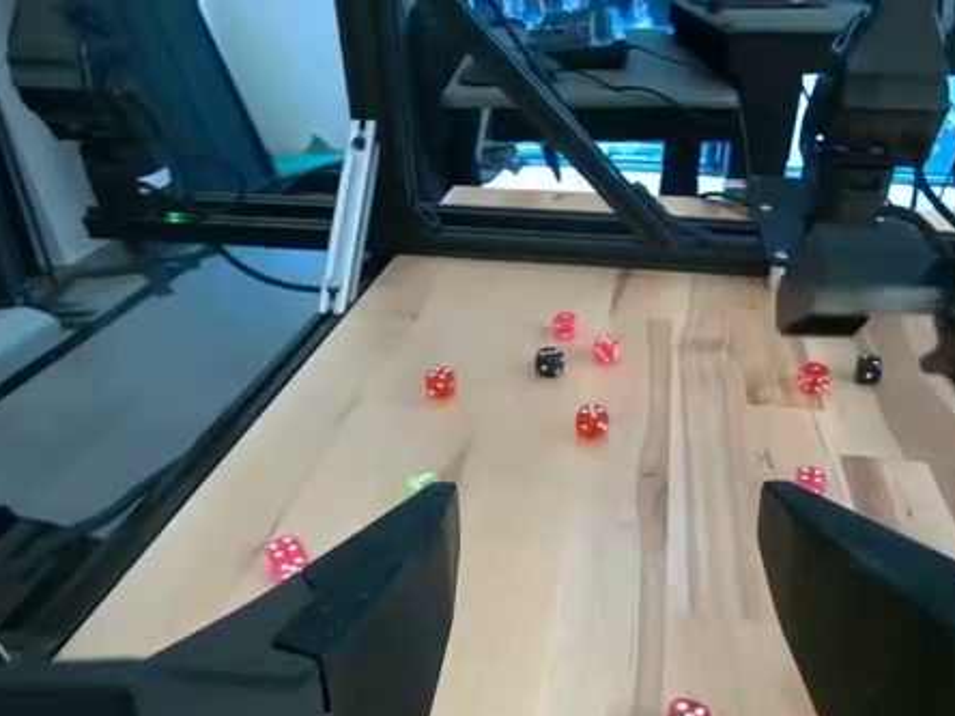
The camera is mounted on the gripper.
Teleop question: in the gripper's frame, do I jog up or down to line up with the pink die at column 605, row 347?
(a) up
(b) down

b

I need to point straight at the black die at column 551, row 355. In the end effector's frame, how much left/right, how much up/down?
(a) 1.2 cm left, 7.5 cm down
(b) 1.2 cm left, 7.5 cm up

a

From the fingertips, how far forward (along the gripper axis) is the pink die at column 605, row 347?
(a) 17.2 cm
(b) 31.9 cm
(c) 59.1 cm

b

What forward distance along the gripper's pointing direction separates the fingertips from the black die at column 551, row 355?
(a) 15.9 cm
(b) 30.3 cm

b

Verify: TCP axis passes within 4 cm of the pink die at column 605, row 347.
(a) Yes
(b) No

b

